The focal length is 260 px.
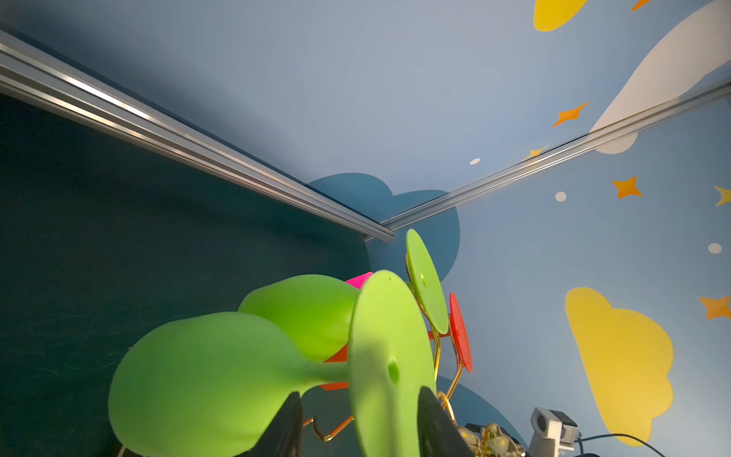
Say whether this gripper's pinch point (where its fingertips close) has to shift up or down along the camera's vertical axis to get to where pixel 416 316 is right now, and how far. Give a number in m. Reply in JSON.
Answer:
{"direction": "up", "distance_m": 0.022}

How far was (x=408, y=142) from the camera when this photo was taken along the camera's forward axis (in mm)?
497

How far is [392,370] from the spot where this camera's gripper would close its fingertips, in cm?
1.8

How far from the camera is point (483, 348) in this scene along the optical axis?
765 millimetres

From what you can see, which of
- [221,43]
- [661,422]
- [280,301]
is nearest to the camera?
[280,301]

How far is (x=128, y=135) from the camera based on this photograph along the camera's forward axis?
0.862ft

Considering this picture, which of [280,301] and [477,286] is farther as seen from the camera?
[477,286]

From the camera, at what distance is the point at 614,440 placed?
623 mm

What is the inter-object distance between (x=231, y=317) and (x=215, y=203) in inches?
12.23

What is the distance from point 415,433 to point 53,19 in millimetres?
379

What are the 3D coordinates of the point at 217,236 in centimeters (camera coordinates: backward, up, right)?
(-38.7, 2.4, -21.6)

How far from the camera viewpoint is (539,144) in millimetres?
639

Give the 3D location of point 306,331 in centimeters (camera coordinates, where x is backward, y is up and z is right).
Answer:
(-20.0, -5.7, -4.2)

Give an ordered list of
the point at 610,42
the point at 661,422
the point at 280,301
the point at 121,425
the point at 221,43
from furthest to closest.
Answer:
the point at 661,422 → the point at 610,42 → the point at 221,43 → the point at 280,301 → the point at 121,425

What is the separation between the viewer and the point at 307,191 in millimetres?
503

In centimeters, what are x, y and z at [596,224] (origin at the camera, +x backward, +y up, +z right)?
(-66.3, 7.3, 61.2)

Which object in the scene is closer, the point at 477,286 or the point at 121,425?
the point at 121,425

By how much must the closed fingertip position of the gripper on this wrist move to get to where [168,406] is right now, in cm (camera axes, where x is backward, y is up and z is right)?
(-2.6, -1.5, -8.9)

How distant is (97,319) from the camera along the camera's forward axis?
24.7 centimetres

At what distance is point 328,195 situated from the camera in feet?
2.06

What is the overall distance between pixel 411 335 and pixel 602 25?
49.1 centimetres

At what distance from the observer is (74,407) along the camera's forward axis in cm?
21.8

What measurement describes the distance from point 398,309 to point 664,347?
0.86 metres

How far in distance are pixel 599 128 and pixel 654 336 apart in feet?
1.58

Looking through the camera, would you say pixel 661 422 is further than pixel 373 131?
Yes

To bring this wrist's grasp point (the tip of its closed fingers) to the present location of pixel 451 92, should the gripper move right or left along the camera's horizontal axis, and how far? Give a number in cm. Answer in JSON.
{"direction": "right", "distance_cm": 14.3}

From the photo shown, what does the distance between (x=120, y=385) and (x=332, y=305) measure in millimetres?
129
